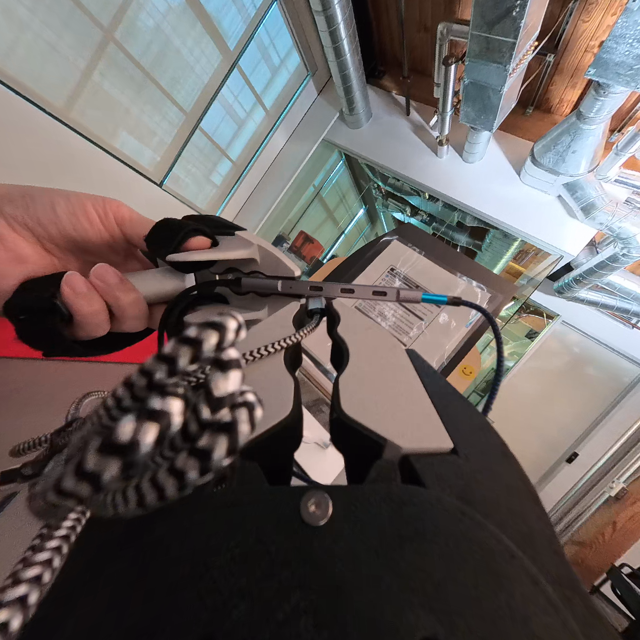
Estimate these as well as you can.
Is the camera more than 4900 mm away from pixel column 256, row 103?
nope
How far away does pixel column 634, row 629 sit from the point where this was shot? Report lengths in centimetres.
Estimated at 142.8 cm.
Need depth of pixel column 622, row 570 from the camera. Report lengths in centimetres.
It's roughly 159.7 cm from the lens.
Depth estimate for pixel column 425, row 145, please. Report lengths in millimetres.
Maybe 2842 mm.
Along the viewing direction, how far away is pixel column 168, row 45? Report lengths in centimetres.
Pixel column 168, row 45 sits about 214.7 cm away.
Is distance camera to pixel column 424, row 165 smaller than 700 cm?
yep
